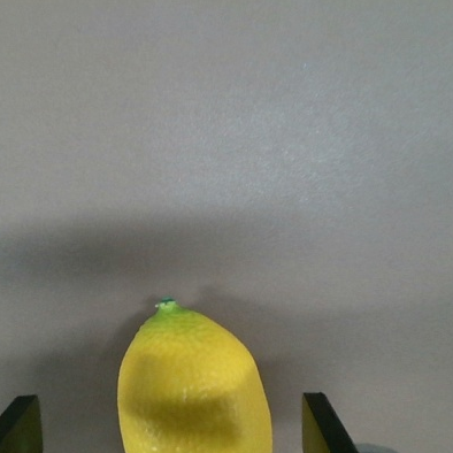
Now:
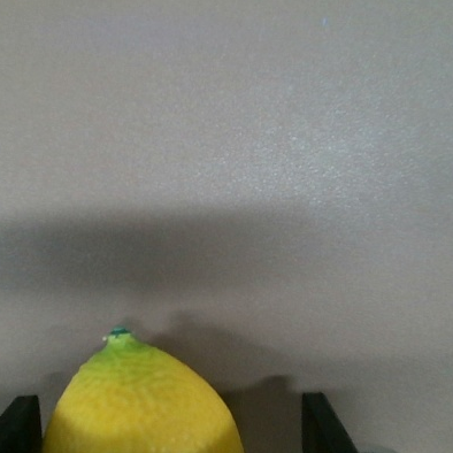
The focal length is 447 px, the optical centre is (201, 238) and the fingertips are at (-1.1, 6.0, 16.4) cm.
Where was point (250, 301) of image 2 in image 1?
[259, 276]
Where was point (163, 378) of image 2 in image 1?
[204, 329]
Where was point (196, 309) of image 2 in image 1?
[218, 284]
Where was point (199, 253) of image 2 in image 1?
[215, 242]
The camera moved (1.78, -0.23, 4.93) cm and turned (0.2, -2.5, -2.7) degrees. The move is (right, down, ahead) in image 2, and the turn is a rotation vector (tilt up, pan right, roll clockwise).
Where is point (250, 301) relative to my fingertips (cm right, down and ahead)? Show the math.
Match in image 1: (259, 276)
Lens distortion: small
Without the rotation = (259, 276) rotated by (-0.2, 2.5, 2.7) degrees = (277, 281)
Parallax in x = 277 - 250 = 27 px
Pixels from centre = 277 - 201 = 76 px
Depth = (focal length · move right - pixels from centre · move ahead) / parallax = (447 · 1.78 - 76 · 4.93) / 27 = (795.66 - 374.68) / 27 = 420.98 / 27 = 15.6 cm
Right of the camera = (x - centre x) · depth / focal length = (250 - 201) · 15.6 / 447 = 1.7 cm
Down from the camera = (y - centre y) · depth / focal length = (301 - 238) · 15.6 / 447 = 2.2 cm
Offset = (right, down, depth) - fingertips = (1.7, 2.2, 15.6) - (-1.1, 6.0, 16.4) = (2.8, -3.8, -0.8) cm
If I closed now, would that point be between the fingertips? no
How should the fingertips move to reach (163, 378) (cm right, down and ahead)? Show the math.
Match in image 1: (204, 329)
Lens distortion: small
Without the rotation = (204, 329) rotated by (-0.2, 2.5, 2.7) degrees = (219, 331)
Parallax in x = 219 - 163 = 56 px
Pixels from centre = 219 - 201 = 18 px
Depth = (focal length · move right - pixels from centre · move ahead) / parallax = (447 · 1.78 - 18 · 4.93) / 56 = (795.66 - 88.74) / 56 = 706.92 / 56 = 12.6 cm
Right of the camera = (x - centre x) · depth / focal length = (163 - 201) · 12.6 / 447 = -1.1 cm
Down from the camera = (y - centre y) · depth / focal length = (378 - 238) · 12.6 / 447 = 3.9 cm
Offset = (right, down, depth) - fingertips = (-1.1, 3.9, 12.6) - (-1.1, 6.0, 16.4) = (0.0, -2.1, -3.8) cm
If I closed now, would that point be between the fingertips? no
